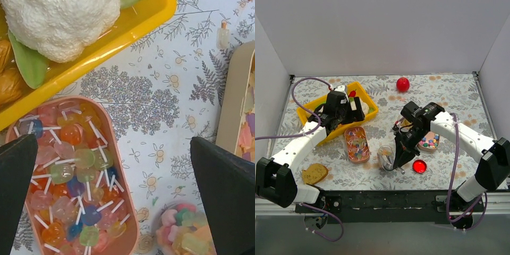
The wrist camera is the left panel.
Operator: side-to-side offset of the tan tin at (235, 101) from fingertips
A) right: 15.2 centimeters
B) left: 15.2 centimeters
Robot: A)
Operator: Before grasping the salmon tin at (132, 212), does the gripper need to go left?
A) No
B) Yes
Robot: A)
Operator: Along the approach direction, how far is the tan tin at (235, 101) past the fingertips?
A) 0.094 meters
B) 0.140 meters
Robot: B)
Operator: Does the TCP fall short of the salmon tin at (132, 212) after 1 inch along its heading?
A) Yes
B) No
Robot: B)
